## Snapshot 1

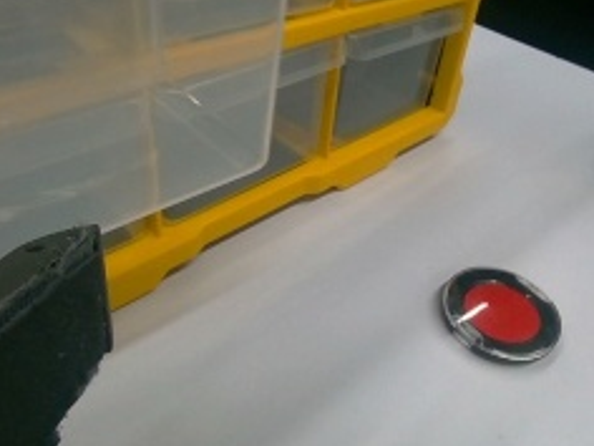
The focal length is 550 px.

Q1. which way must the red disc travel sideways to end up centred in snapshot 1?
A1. left

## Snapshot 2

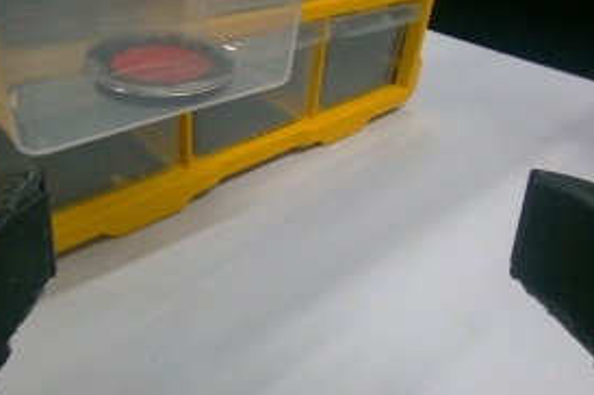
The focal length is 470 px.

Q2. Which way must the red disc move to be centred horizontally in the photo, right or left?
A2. right

